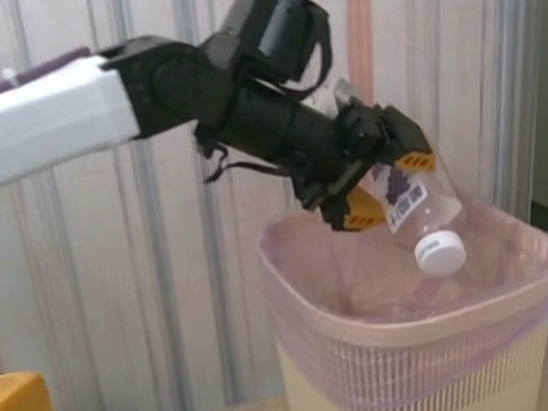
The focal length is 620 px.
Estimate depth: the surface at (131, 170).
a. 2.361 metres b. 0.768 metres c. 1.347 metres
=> b
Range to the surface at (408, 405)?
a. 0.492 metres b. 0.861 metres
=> a
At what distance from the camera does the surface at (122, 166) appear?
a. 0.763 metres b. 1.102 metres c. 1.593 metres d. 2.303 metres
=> a
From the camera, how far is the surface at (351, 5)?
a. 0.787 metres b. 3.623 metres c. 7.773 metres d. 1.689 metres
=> a
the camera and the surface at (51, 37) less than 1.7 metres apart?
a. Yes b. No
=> a
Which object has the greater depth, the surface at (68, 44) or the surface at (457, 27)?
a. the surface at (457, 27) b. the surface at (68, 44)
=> a
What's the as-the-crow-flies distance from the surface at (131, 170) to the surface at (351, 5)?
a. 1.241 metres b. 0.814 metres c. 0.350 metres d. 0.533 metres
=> c
